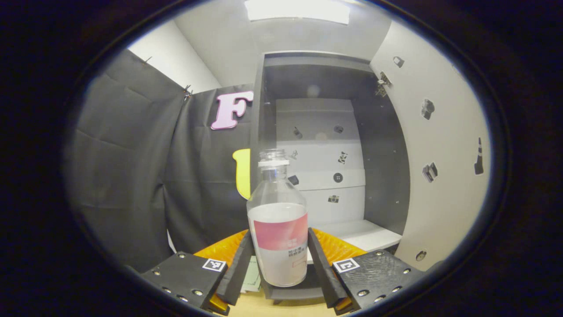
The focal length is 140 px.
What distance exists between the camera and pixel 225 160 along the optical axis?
775mm

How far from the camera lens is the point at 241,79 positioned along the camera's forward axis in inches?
87.24

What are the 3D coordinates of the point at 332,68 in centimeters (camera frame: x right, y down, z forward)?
(16.5, -33.2, 33.9)

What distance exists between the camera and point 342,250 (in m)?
0.084

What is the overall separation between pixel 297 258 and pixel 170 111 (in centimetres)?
125.3

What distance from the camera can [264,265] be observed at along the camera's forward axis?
0.347 ft

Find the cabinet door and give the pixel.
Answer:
(440,154)

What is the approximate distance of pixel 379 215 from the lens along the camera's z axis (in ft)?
1.191

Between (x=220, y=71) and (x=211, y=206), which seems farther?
(x=220, y=71)

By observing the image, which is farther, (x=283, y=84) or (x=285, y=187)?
(x=283, y=84)

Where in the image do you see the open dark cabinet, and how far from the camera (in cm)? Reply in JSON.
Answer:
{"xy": [378, 176], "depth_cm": 40.4}

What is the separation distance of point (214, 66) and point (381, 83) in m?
2.605

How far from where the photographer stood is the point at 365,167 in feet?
1.653

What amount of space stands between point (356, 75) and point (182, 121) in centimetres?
115.5

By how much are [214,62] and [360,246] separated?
9.428 feet

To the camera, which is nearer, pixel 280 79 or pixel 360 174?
pixel 280 79

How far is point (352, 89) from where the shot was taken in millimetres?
467

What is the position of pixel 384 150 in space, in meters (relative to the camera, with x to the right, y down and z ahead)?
(0.336, -0.036, 0.367)

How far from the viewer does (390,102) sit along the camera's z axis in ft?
0.919

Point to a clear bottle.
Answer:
[276, 193]
